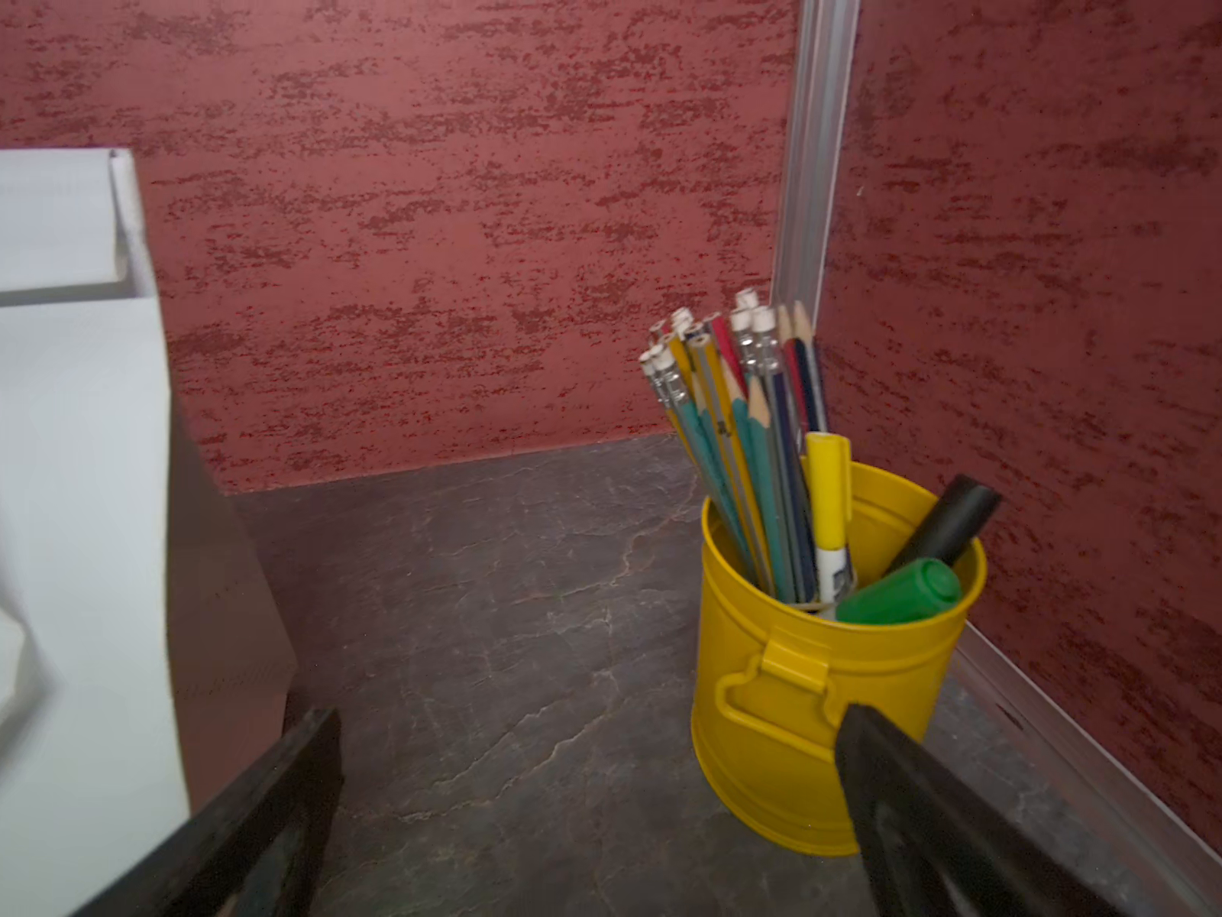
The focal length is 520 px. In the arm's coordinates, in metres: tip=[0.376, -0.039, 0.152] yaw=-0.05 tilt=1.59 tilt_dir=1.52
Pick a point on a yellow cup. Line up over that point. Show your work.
Yellow cup: at (787, 666)
Going straight down, the gripper lands: below the image
Offset right in the image ≈ 0.058 m
Offset up in the image ≈ 0.053 m
Image right, in the arm's axes = (cos(yaw), sin(yaw)) = (cos(-0.05), sin(-0.05)) = (0.999, -0.050)
Image up, in the arm's axes = (-sin(yaw), cos(yaw)) = (0.050, 0.999)
Move = offset right × image right + offset up × image up = 0.058 × (0.999, -0.050) + 0.053 × (0.050, 0.999) = (0.061, 0.050) m
Goal = tip + move = (0.376, -0.039) + (0.061, 0.050) = (0.437, 0.011) m
Length of the move = √(0.061² + 0.050²) = 0.079 m
Lined up to begin with (within 0.02 m)? 0.079 ≥ 0.02, so no
